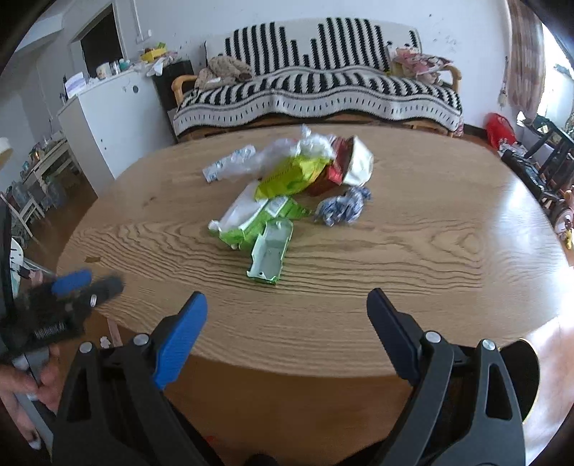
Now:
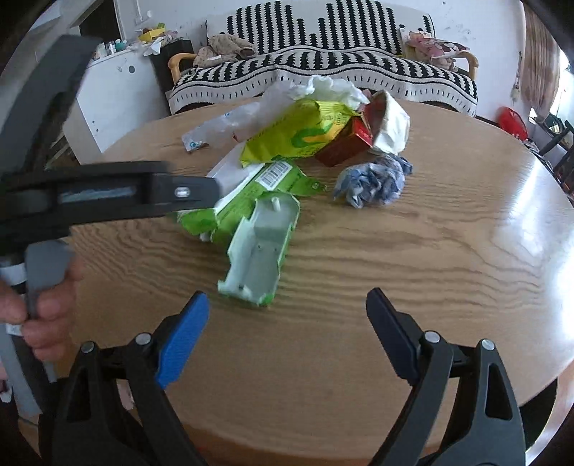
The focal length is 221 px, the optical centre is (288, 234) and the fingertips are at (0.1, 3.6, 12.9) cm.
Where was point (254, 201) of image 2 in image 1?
[265, 224]
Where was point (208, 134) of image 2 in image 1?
[226, 173]
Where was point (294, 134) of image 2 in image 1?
[288, 183]
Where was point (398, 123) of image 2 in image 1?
[361, 163]
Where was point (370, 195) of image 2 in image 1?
[338, 217]
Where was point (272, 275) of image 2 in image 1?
[278, 267]
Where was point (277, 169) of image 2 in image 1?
[278, 201]
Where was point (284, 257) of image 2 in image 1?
[283, 257]
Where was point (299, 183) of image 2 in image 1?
[293, 210]
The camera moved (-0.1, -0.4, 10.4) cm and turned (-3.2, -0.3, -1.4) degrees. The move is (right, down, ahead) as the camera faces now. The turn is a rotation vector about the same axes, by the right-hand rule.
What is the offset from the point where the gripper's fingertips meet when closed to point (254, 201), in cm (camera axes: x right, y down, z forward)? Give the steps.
Match in image 1: (265, 224)
Lens distortion: small
Corrected for the turn = (265, 224) rotated by (3.2, 0.3, 1.4) degrees = (266, 211)
Disparity in x = 266 - 254 = 12 px
Pixels from centre = 266 - 288 = -22 px
Depth = (focal length * move right - pixels from centre * move ahead) / disparity = (221 * (-0.1) - (-22) * 10.4) / 12 = (-22.1 - (-228.8)) / 12 = 206.7 / 12 = 17.2 cm
Right of the camera = (x - centre x) * depth / focal length = (254 - 288) * 17.2 / 221 = -2.6 cm
Down from the camera = (y - centre y) * depth / focal length = (201 - 234) * 17.2 / 221 = -2.6 cm
Offset = (right, down, depth) - fingertips = (-2.6, -2.6, 17.2) - (0.1, 3.6, 12.9) = (-2.7, -6.2, 4.3) cm
Between the fingers? no
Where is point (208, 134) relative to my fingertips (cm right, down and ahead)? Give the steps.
Match in image 1: (226, 173)
Lens distortion: too large to triangulate
Depth: about 20.2 cm
Right of the camera: about -8.3 cm
Down from the camera: about -10.4 cm
Offset = (right, down, depth) - fingertips = (-8.3, -10.4, 20.2) - (0.1, 3.6, 12.9) = (-8.4, -14.0, 7.3) cm
Between the fingers? no
